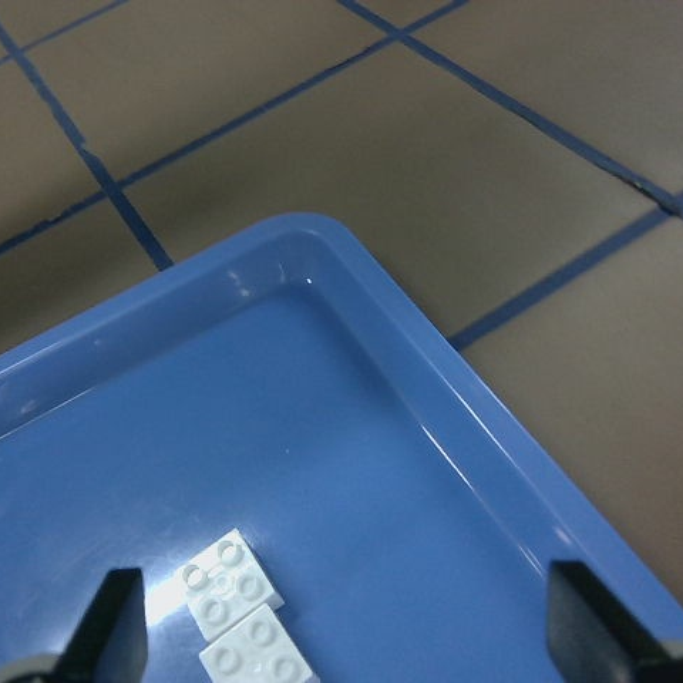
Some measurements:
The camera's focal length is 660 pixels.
To get the tool pointing straight at the tray at column 263, row 390, which way do I go and by how much? Tell me briefly.
Answer:
Jog 0.027 meters left and 0.013 meters up.
What distance along the pointing axis separates the jaws from the tray at column 263, row 390? Tell me briefly.
Answer:
About 0.178 meters.
